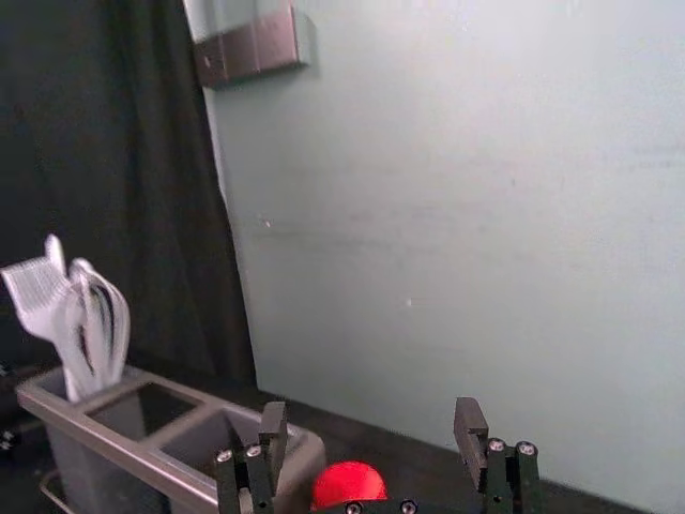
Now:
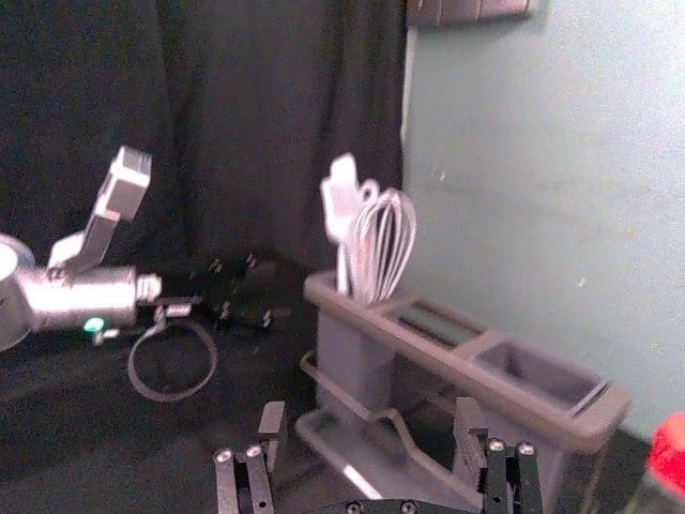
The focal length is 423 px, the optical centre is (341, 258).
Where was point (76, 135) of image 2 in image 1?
out of view
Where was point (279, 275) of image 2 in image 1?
hidden
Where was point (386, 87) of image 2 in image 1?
[194, 144]
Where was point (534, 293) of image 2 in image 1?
[373, 321]
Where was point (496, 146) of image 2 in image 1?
[307, 187]
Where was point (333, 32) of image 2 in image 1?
[122, 97]
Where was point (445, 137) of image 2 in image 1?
[262, 185]
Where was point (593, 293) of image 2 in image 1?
[420, 310]
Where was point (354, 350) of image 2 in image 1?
[83, 457]
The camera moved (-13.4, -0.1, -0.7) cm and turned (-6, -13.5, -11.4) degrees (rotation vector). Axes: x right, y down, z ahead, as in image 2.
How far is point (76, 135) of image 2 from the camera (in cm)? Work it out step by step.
Match in image 1: out of view, so can't triangulate
Depth by eye ≈ 67.9 cm
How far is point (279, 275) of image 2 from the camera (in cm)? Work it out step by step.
Match in image 1: hidden, so can't triangulate
Depth by eye ≈ 80.1 cm
